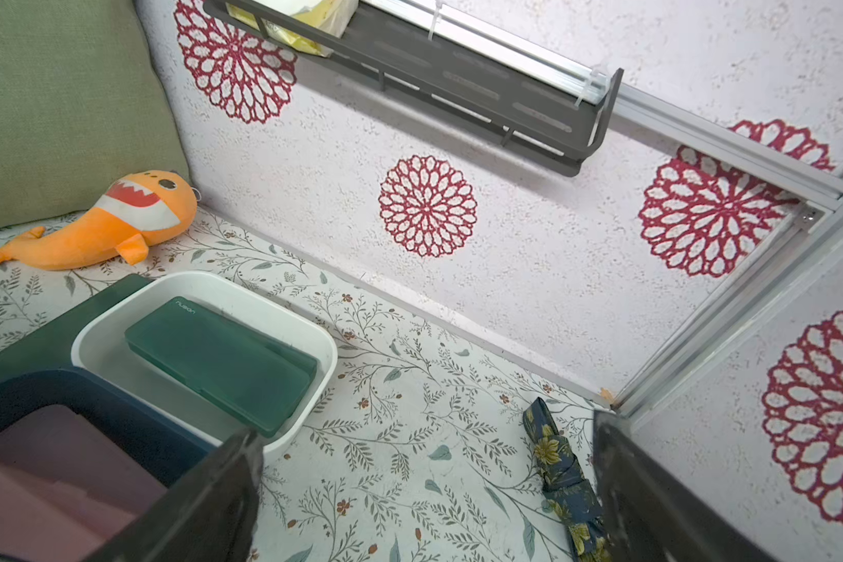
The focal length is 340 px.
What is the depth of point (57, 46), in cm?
44.3
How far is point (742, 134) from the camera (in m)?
0.386
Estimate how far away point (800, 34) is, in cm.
35.9
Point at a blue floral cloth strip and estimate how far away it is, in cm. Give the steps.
Position in the image: (567, 489)
Edges: (544, 496), (585, 477)
Size in the image = √((585 − 544)² + (496 − 477)²) = 45 px
True size ≈ 5.5 cm
Depth = focal length × true size ÷ size in the image = 340 × 5.5 ÷ 45 = 41.6 cm
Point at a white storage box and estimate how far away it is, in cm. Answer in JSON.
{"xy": [101, 350], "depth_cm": 37.3}
